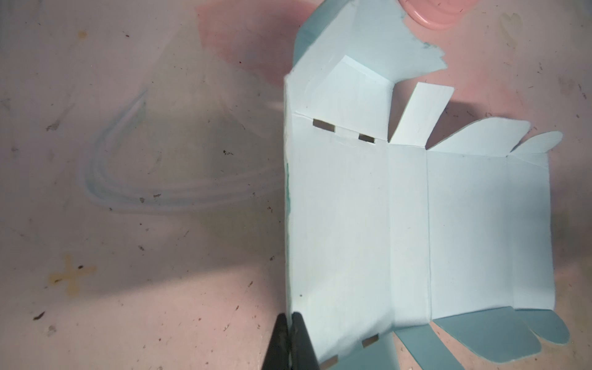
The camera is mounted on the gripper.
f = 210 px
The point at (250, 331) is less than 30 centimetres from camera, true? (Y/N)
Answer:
Y
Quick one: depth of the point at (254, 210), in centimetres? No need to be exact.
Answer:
The camera is separated from the point at (254, 210) by 16 centimetres.
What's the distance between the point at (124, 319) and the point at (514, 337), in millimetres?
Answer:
The point at (124, 319) and the point at (514, 337) are 305 millimetres apart.
